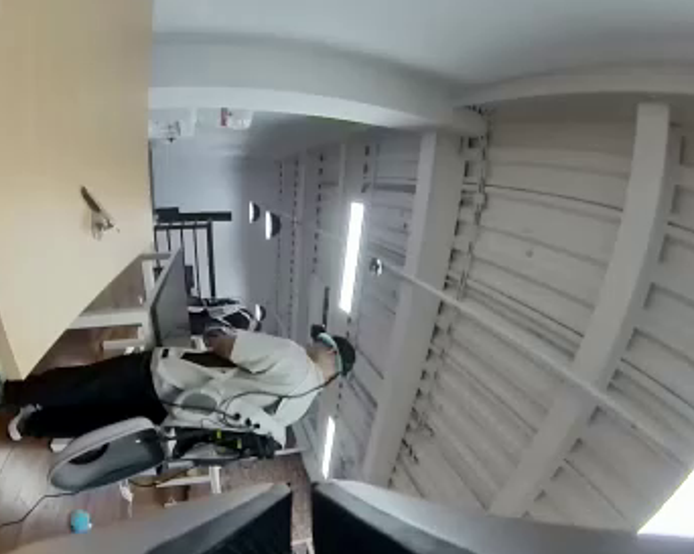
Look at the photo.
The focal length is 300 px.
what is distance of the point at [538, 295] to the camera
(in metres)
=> approx. 1.775 metres
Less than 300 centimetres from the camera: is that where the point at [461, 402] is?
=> yes
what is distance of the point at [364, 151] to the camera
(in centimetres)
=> approx. 358.8 centimetres
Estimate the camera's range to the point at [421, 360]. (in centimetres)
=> approx. 266.6 centimetres
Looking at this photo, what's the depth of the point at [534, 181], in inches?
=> approx. 70.1 inches
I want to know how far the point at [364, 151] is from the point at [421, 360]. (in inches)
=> approx. 95.0 inches
